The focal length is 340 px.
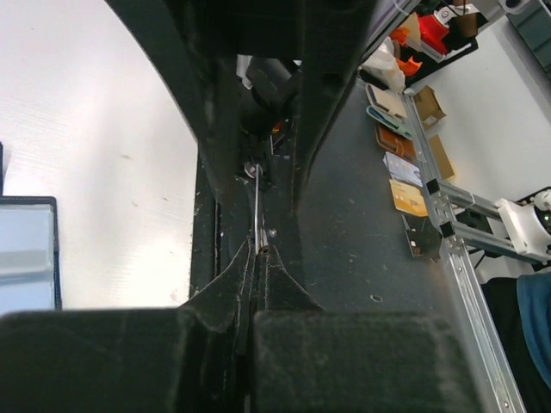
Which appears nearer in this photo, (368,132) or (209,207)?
(209,207)

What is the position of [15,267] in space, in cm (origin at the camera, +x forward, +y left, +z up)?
(28.1, 22.1, -4.8)

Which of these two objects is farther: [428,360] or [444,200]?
[444,200]

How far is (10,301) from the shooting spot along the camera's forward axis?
270mm

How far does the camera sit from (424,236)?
67.1cm

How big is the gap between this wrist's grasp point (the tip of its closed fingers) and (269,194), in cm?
34.6

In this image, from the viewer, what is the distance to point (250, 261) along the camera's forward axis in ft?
0.38

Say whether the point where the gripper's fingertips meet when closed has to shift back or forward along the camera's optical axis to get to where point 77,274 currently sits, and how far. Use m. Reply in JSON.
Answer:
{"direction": "forward", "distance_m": 0.164}

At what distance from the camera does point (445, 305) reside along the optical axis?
0.61m

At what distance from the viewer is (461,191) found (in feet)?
2.75

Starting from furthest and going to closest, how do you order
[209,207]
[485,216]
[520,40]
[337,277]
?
[520,40]
[485,216]
[337,277]
[209,207]

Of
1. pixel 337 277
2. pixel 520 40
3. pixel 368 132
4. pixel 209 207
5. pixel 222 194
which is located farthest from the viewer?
pixel 520 40

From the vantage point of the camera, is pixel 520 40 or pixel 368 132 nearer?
pixel 368 132

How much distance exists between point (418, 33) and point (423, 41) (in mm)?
342

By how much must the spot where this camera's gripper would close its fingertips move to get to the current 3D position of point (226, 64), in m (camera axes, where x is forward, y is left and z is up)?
(0.000, 0.016, 0.084)

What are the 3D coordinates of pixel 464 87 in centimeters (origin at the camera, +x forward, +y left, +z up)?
(258.7, -144.7, 95.6)

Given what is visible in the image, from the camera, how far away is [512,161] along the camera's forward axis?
217.2cm

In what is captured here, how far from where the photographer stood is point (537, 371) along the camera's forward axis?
751mm

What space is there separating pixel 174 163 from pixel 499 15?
713 mm

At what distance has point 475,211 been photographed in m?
0.86

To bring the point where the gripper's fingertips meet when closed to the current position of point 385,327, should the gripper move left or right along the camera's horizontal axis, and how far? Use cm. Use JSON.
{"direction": "right", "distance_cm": 1.7}

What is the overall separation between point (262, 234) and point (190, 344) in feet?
1.36

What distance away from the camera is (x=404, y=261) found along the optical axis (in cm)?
60.2

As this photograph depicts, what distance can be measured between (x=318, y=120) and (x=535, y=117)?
8.653 feet

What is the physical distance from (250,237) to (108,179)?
182 mm

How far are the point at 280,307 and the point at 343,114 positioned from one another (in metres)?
0.69

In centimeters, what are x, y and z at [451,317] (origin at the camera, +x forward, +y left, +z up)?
(60.3, -31.4, -19.4)
